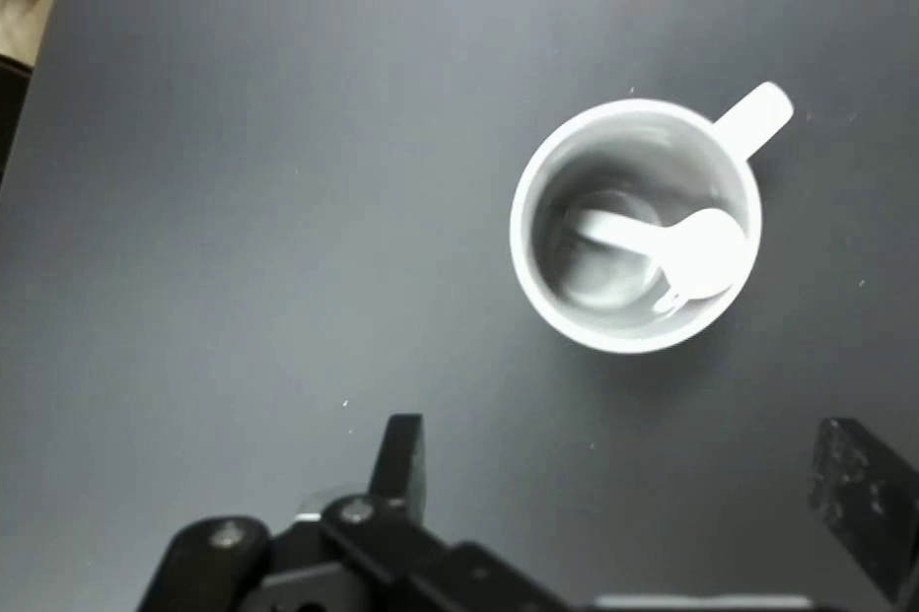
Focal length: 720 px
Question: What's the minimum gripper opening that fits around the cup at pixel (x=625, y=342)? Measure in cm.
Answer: 8.4 cm wide.

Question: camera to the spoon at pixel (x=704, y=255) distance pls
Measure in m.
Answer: 0.257 m from the camera.

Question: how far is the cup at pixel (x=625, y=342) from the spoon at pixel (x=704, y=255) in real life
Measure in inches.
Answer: Close to 1.7 in.

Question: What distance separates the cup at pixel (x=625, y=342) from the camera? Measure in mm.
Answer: That's 254 mm.

